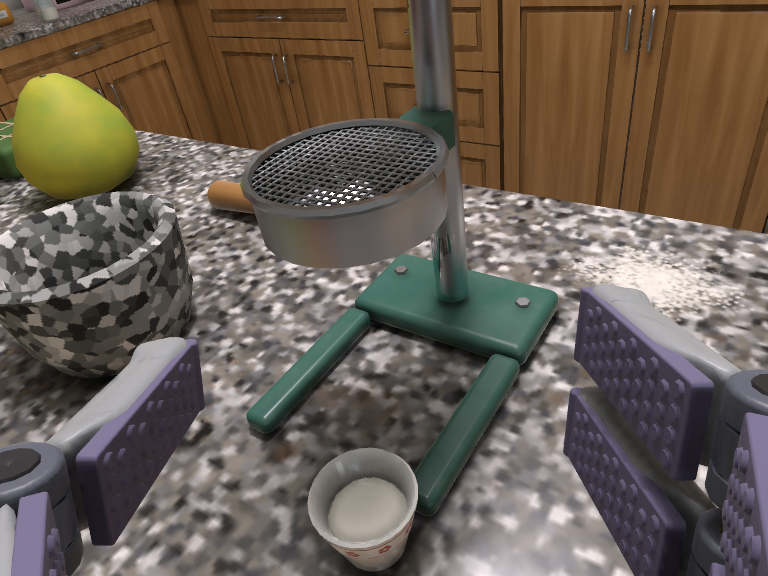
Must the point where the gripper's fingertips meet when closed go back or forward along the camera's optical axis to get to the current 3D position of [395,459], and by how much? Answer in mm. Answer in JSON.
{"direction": "forward", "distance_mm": 182}

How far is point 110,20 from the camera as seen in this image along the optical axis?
2168 millimetres

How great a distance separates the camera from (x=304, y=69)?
2188 millimetres

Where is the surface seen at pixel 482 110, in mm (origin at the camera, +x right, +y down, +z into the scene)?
(325, -585, 1881)

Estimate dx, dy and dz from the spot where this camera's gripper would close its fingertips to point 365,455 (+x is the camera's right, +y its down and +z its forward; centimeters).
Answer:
(-1.1, 6.9, 18.9)

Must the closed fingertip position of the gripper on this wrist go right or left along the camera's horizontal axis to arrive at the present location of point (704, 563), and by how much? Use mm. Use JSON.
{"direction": "right", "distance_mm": 50}

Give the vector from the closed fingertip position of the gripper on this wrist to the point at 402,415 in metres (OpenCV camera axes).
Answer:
(0.012, 0.063, 0.263)

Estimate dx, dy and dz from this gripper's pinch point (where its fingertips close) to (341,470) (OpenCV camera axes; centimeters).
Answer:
(-2.4, 7.7, 18.9)

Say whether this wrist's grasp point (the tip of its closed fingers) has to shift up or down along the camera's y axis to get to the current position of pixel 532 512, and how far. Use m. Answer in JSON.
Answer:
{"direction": "down", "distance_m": 0.103}

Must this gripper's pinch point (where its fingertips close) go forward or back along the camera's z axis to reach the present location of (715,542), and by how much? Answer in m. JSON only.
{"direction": "back", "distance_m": 0.039}

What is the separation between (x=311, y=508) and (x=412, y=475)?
5.5 centimetres

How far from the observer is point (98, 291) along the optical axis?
405 mm

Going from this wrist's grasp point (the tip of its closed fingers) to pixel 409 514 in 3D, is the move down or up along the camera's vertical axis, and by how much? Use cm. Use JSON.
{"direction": "down", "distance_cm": 8.8}

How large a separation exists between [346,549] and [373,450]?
55 mm

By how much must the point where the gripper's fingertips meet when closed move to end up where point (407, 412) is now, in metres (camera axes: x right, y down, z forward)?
(0.016, 0.062, 0.265)

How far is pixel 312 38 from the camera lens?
2.081 meters

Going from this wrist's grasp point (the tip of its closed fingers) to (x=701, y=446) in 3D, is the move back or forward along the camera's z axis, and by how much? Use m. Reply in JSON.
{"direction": "back", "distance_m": 0.038}

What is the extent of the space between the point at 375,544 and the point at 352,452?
0.056m

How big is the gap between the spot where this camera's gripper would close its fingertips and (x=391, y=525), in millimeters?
197

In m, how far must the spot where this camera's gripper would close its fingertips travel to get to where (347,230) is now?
0.146
